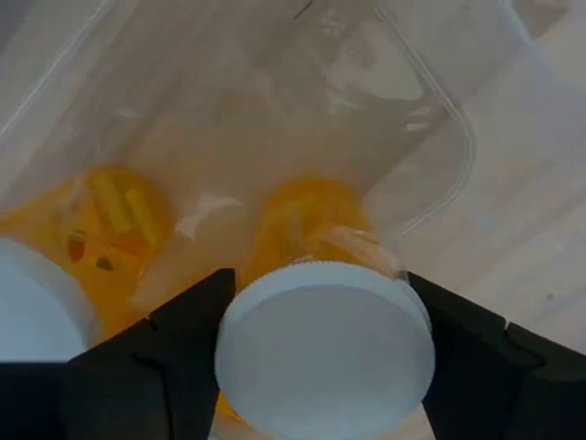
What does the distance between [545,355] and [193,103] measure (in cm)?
10.7

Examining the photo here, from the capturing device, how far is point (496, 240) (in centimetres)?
13.8

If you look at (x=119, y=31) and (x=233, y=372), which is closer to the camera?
(x=233, y=372)

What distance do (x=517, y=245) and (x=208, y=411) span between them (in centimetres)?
11.6

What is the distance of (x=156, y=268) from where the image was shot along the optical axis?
0.469 feet

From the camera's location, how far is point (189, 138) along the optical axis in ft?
0.41

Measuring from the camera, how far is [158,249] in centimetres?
13.5

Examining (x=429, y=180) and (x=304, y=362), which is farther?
(x=429, y=180)

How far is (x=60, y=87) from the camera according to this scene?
0.389 feet

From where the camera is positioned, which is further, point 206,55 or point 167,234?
point 167,234

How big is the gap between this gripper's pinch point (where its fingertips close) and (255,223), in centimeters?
3.8

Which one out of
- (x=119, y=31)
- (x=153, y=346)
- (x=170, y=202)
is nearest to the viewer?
(x=153, y=346)

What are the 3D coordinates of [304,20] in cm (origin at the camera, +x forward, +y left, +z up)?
(11.1, -0.3, 5.6)

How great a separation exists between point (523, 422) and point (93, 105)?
0.432ft

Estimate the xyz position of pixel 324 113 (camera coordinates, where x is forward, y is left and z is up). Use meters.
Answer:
(0.121, -0.009, 0.033)

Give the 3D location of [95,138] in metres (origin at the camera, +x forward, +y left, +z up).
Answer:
(0.125, 0.063, 0.026)

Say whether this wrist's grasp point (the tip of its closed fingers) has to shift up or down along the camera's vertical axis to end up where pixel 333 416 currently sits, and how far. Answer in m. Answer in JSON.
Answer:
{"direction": "down", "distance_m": 0.018}

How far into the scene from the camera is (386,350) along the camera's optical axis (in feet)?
0.24

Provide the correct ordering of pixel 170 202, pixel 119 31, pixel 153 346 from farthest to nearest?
pixel 170 202 → pixel 119 31 → pixel 153 346

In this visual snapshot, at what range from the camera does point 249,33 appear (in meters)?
0.11

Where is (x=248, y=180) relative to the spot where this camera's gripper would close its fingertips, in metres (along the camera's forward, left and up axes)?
(0.020, 0.022, 0.033)

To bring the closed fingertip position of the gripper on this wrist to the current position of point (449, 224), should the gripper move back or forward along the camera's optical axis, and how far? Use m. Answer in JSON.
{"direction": "forward", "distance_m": 0.026}

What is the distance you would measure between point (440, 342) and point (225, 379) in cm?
4.4

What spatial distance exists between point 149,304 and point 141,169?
5.3 cm

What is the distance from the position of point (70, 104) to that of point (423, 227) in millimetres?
121

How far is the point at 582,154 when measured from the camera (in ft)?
0.41

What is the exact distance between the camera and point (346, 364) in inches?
2.89
